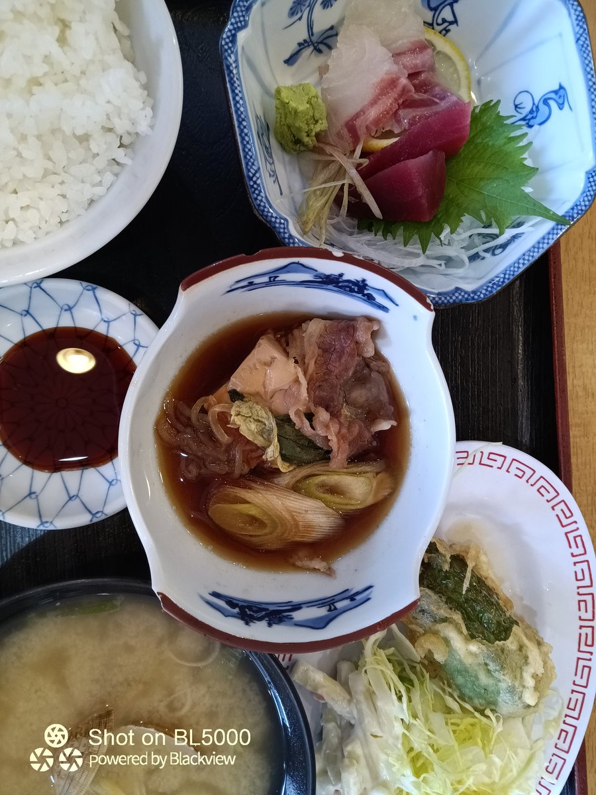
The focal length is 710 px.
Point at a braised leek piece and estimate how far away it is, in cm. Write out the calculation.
Pixel: (271, 514)
Opposite edges: (209, 503), (341, 527)
Size in the image = √((341 - 209)² + (527 - 503)²) = 134 px
Physical size ≈ 4.6 cm
Depth = focal length × physical size / size in the image = 710 × 4.6 / 134 = 24.4 cm
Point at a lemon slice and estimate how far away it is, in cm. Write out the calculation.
Pixel: (446, 74)
Opposite edges: (369, 154), (461, 52)
Size in the image = √((461 - 369)² + (154 - 52)²) = 137 px
Physical size ≈ 5.3 cm
Depth = focal length × physical size / size in the image = 710 × 5.3 / 137 = 27.5 cm
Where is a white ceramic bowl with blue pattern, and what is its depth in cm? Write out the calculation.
Pixel: (364, 565)
Opposite edges: (278, 651), (310, 250)
Size in the image = √((310 - 278)² + (651 - 250)²) = 402 px
Physical size ≈ 12.7 cm
Depth = focal length × physical size / size in the image = 710 × 12.7 / 402 = 22.4 cm
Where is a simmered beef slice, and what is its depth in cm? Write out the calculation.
Pixel: (343, 384)
Opposite edges: (330, 320), (356, 454)
Size in the image = √((356 - 330)² + (454 - 320)²) = 136 px
Physical size ≈ 4.5 cm
Depth = focal length × physical size / size in the image = 710 × 4.5 / 136 = 23.5 cm
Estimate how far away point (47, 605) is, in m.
0.265
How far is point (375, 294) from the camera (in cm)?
21.7
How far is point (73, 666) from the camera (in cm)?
27.2
